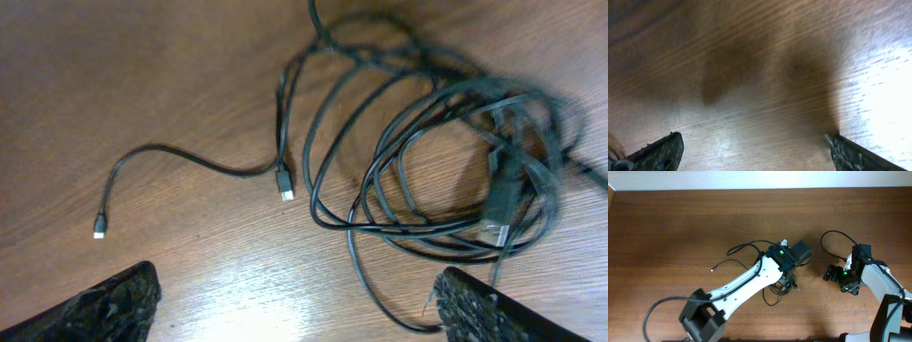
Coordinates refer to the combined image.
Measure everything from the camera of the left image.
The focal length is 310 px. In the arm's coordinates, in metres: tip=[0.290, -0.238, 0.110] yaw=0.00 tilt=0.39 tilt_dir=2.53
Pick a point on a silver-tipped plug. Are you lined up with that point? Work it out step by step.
Silver-tipped plug: pixel (284, 182)
Spot straight below the gripper: (359, 184)
Error right in the picture ≈ -0.053 m
Error up in the picture ≈ -0.003 m
Picture right, in the arm's axes = (cos(yaw), sin(yaw)) = (cos(0.00), sin(0.00)) = (1.000, 0.000)
Picture up, in the arm's axes = (-sin(yaw), cos(yaw)) = (0.000, 1.000)
Move = error right × picture right + error up × picture up = -0.053 × (1.000, 0.000) + (-0.003) × (0.000, 1.000) = (-0.053, -0.003) m
Target = tip + move = (0.290, -0.238) + (-0.053, -0.003) = (0.237, -0.241) m
Distance to move = √((-0.053)² + (-0.003)²) = 0.053 m
Lined up (within 0.02 m)? 0.053 ≥ 0.02, so no
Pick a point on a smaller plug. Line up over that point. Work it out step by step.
Smaller plug: pixel (98, 228)
Spot straight below the gripper: (359, 184)
Error right in the picture ≈ -0.247 m
Error up in the picture ≈ -0.068 m
Picture right, in the arm's axes = (cos(yaw), sin(yaw)) = (cos(0.00), sin(0.00)) = (1.000, 0.000)
Picture up, in the arm's axes = (-sin(yaw), cos(yaw)) = (0.000, 1.000)
Move = error right × picture right + error up × picture up = -0.247 × (1.000, 0.000) + (-0.068) × (0.000, 1.000) = (-0.247, -0.068) m
Target = tip + move = (0.290, -0.238) + (-0.247, -0.068) = (0.043, -0.306) m
Distance to move = √((-0.247)² + (-0.068)²) = 0.256 m
Lined up to begin with (within 0.02 m)? 0.256 ≥ 0.02, so no
